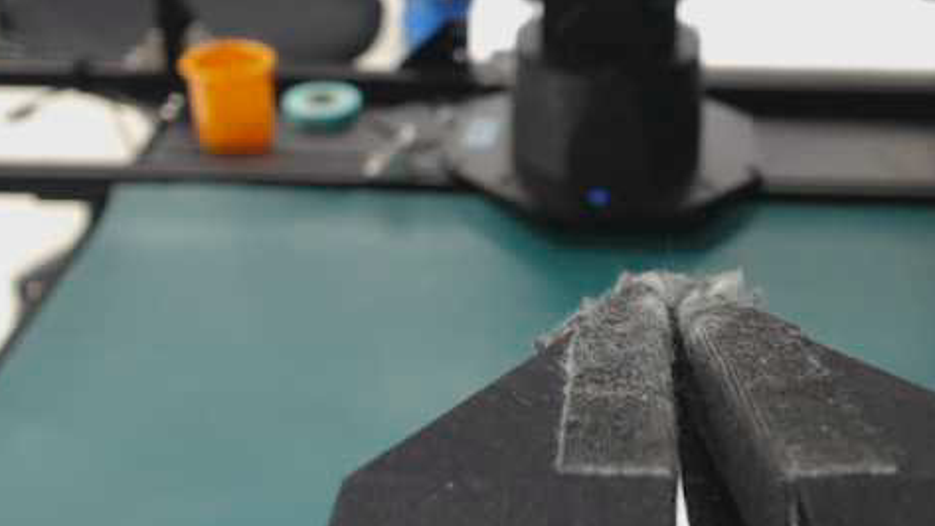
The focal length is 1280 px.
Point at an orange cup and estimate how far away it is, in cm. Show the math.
Location: (230, 72)
Endpoints: (190, 96), (273, 96)
Size in pixels = 273 - 190 = 83 px
Physical size ≈ 5.2 cm
Depth = focal length · physical size / size in pixels = 1280 · 5.2 / 83 = 80.2 cm
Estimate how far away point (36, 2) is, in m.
1.737
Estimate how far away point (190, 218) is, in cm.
78.4
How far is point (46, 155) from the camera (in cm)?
85.2
